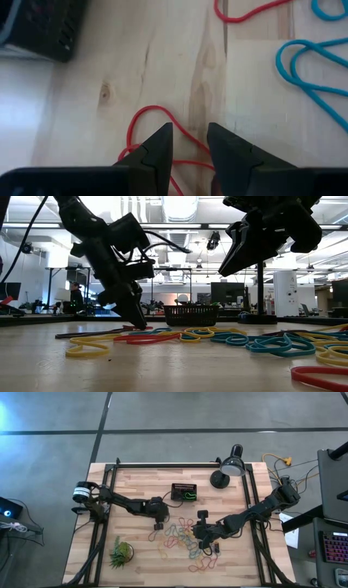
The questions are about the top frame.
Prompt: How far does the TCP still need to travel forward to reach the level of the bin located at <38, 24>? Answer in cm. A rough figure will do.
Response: 2

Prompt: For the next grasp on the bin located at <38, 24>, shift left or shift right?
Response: left

